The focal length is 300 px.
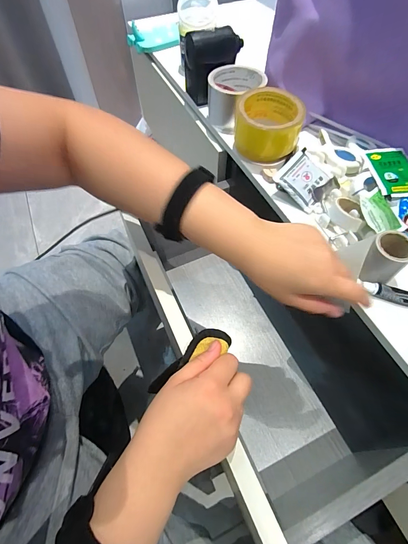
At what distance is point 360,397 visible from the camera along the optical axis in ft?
1.480

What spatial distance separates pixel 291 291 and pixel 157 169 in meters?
0.171

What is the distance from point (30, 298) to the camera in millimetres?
459

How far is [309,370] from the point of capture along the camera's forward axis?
496 mm

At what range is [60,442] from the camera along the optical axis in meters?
0.381

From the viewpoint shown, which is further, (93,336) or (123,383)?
(123,383)

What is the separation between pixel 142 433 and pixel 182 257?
406mm

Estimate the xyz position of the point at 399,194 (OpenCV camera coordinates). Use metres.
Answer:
(0.247, -0.098, 0.376)

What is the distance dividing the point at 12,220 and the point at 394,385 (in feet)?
3.768

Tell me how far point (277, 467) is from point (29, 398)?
338 millimetres

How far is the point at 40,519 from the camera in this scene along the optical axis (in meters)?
0.319

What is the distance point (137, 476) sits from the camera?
0.722 feet

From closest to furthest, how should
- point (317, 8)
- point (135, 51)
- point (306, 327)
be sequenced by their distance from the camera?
point (317, 8) → point (306, 327) → point (135, 51)

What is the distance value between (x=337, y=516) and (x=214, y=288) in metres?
0.363

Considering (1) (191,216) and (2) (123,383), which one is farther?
(2) (123,383)

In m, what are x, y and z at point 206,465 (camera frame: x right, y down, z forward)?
(0.002, 0.157, 0.241)

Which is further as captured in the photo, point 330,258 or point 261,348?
point 261,348

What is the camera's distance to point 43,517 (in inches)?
12.61

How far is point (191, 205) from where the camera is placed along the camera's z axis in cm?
27.6

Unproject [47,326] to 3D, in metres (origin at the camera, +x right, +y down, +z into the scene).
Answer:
(-0.239, 0.083, 0.450)

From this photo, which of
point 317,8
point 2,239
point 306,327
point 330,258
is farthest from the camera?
point 2,239

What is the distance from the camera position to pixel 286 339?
1.710 ft

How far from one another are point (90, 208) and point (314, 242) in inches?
35.69
